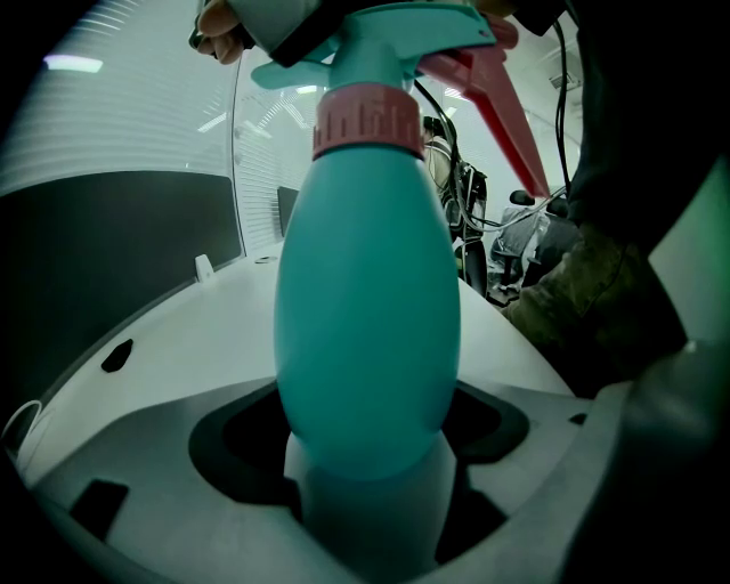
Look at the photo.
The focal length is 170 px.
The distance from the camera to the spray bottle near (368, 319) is 5.4 cm.
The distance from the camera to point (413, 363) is 5.6 cm.
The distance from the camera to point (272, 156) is 57.4 cm.
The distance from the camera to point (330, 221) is 5.4 cm.
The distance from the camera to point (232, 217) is 41.3 cm.
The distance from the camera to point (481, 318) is 19.2 cm.
